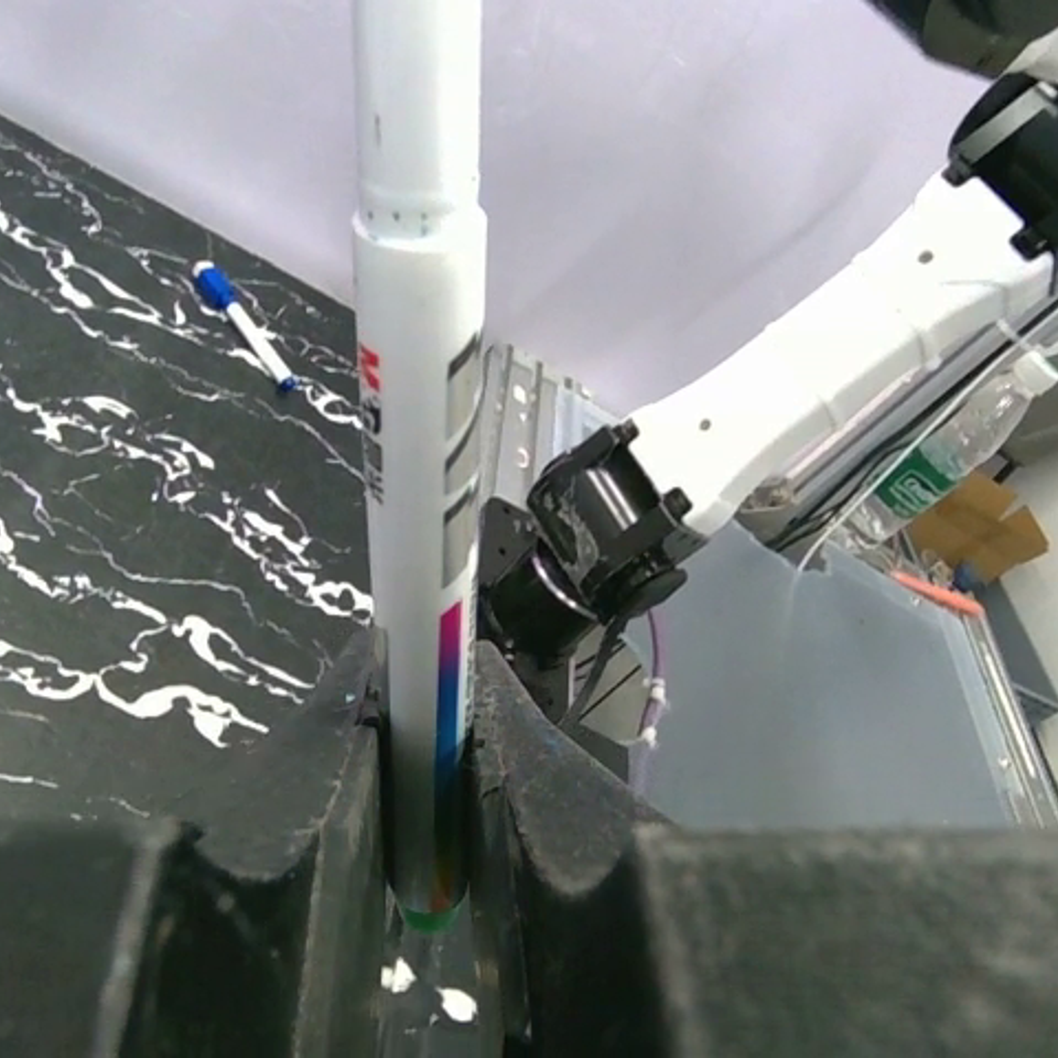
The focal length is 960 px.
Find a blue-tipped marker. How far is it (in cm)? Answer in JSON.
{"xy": [214, 287], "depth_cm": 62.7}
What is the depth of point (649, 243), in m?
0.713
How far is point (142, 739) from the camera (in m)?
0.418
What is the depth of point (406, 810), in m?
0.111
